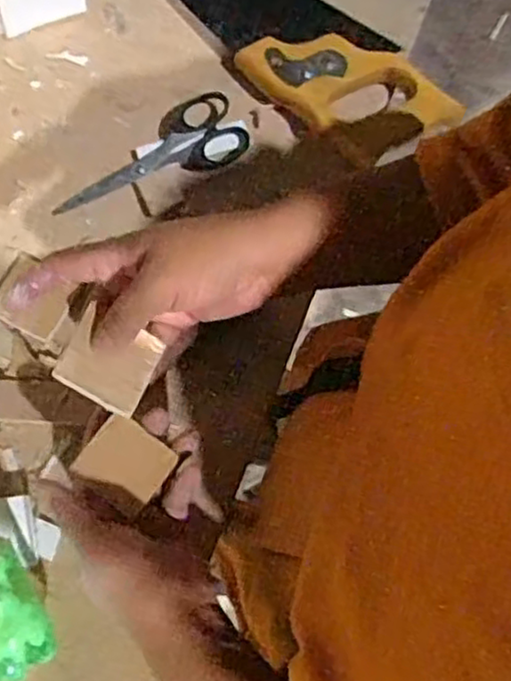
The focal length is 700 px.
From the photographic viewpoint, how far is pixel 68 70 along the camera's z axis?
0.558 metres

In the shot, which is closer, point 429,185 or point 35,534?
point 429,185

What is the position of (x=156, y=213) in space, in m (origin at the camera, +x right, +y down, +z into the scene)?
(-0.077, -0.096, 0.530)

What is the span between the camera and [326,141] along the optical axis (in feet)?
1.848

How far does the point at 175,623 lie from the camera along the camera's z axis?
0.384 meters

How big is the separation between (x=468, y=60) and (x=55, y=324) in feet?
4.538

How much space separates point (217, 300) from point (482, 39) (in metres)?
1.472

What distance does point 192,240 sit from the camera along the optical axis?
377mm

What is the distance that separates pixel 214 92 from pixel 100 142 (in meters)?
0.099

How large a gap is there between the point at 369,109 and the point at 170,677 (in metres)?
0.451

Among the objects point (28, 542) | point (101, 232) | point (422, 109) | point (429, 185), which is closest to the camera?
point (429, 185)

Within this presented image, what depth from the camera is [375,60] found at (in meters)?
0.575

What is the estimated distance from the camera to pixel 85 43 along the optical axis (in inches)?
22.29

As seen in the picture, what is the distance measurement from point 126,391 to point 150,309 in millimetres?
56

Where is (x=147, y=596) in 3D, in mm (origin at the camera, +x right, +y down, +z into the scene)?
(-62, 144, 386)

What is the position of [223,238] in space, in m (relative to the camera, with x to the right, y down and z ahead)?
(-0.019, -0.054, 0.380)

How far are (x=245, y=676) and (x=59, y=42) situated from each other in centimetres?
48.8

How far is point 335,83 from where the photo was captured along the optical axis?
1.861ft

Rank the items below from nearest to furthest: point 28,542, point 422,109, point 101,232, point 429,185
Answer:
point 429,185 < point 28,542 < point 101,232 < point 422,109

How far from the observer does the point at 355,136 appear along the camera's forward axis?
566mm

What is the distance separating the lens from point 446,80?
1.588m

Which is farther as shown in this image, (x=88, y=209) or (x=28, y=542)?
(x=88, y=209)
